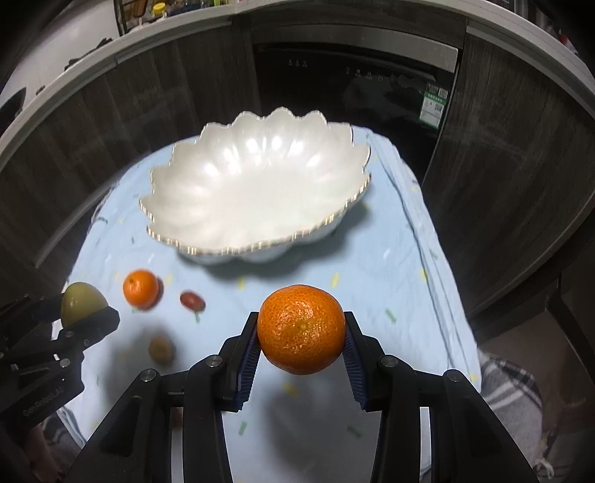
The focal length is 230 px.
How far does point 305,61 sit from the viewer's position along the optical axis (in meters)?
0.420

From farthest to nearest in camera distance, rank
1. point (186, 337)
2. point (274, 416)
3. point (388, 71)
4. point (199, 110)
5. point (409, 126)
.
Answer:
point (199, 110) → point (409, 126) → point (388, 71) → point (186, 337) → point (274, 416)

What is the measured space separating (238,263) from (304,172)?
16.3cm

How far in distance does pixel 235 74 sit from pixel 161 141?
0.324m

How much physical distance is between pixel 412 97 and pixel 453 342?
0.415 metres

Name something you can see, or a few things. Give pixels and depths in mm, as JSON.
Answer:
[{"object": "mandarin", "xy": [301, 329], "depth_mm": 92}, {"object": "scalloped white bowl", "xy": [256, 193], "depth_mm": 298}]

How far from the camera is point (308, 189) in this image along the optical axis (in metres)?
0.295

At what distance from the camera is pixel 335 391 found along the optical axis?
0.548 ft

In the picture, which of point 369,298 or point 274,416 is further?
point 369,298

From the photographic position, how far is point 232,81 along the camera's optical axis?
1.853 ft

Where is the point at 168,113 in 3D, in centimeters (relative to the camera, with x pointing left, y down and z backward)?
(39.3, -42.4, -49.8)

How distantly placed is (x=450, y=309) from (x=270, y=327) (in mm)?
193

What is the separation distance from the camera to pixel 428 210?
1.545 feet

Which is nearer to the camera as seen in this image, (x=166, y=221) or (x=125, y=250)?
(x=166, y=221)

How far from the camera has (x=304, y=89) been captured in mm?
496

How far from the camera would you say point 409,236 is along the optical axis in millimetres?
246

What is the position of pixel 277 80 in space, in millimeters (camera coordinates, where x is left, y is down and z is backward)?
(66, -520, -530)

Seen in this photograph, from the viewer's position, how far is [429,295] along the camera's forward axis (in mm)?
203
